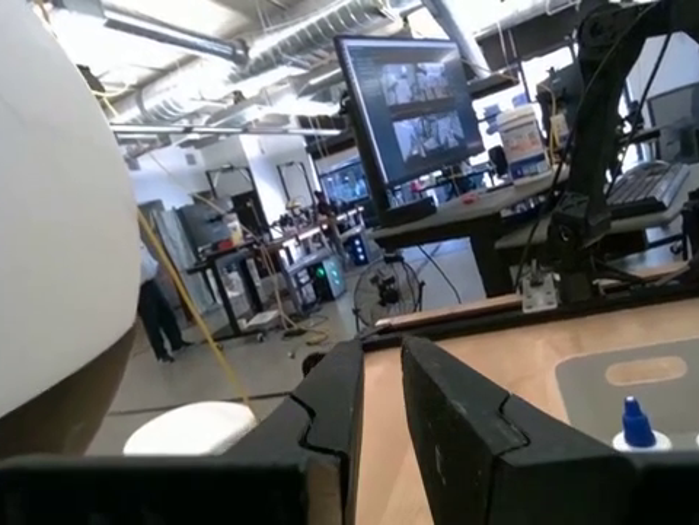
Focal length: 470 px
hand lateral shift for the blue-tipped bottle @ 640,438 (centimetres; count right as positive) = 15
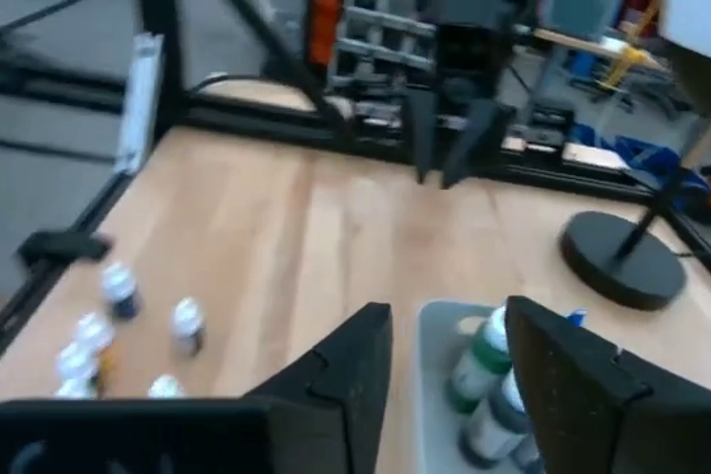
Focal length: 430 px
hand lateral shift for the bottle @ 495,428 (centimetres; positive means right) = 4
